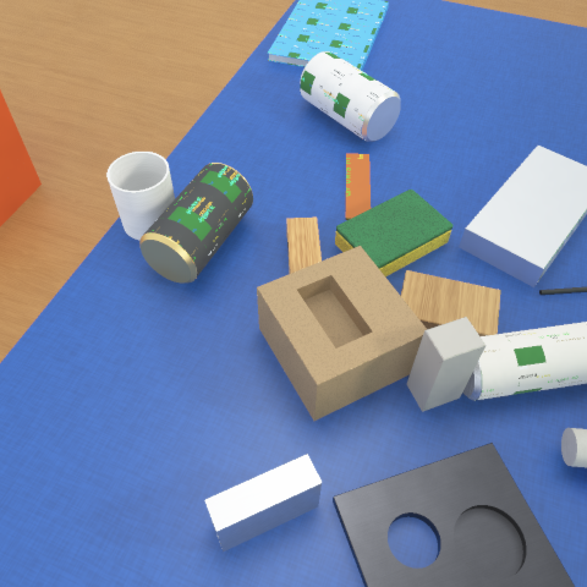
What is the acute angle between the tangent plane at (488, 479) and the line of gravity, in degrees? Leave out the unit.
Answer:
90
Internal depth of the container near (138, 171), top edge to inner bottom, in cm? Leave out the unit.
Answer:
6.9
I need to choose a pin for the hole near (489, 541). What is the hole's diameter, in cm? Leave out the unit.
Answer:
5.3
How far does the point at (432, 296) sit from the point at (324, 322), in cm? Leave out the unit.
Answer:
11.6
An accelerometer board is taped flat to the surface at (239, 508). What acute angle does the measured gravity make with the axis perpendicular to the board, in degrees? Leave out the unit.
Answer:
0
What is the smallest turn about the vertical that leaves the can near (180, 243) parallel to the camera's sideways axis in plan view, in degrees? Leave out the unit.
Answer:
63
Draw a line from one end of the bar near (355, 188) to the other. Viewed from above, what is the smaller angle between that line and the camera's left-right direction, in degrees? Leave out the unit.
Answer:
87
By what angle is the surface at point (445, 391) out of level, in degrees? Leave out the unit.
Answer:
90
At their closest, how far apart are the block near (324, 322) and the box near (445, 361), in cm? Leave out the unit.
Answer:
0.7
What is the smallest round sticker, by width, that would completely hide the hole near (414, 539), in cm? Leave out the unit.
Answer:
4.0
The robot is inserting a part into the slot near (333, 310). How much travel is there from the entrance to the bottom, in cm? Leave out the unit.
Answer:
2.1
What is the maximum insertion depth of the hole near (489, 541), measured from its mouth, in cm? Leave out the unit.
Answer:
0.8
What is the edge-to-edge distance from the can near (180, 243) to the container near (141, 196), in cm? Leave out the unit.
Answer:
0.5
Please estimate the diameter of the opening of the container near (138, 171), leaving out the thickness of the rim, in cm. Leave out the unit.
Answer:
5.8
